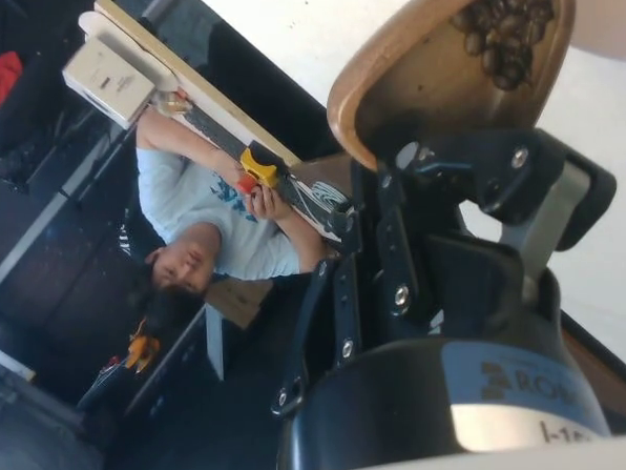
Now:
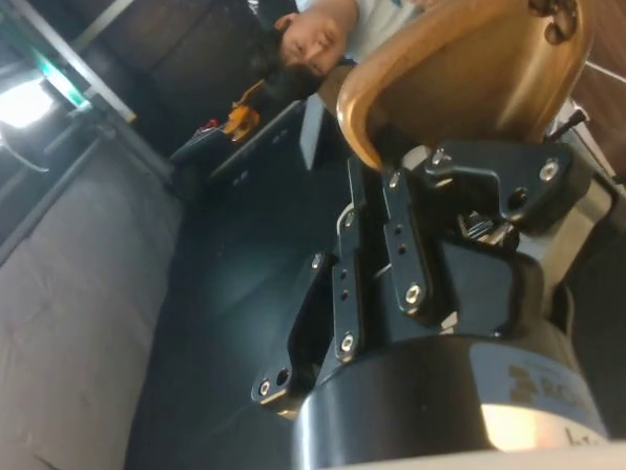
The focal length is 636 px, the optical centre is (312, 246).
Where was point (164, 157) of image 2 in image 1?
[72, 406]
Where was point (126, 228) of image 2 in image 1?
out of view
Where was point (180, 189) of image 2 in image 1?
[95, 435]
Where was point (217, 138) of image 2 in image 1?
[121, 374]
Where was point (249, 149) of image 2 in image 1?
[161, 374]
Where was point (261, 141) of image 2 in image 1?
[170, 362]
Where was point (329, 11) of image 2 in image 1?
[191, 237]
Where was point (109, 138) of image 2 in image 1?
[11, 402]
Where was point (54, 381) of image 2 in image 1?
out of view
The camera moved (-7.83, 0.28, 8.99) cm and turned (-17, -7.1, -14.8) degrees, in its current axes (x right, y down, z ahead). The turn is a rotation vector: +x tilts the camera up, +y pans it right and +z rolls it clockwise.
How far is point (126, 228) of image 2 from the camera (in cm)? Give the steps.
In image 1: out of view, so can't triangulate
Depth ≈ 403.1 cm
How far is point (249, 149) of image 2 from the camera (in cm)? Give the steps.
In image 1: (161, 374)
Lens distortion: small
Without the rotation = (161, 374) rotated by (17, 7.1, 14.8) degrees = (240, 153)
Shift in x = 240 - 249 = -9 px, too small to triangulate
Depth ≈ 521.7 cm
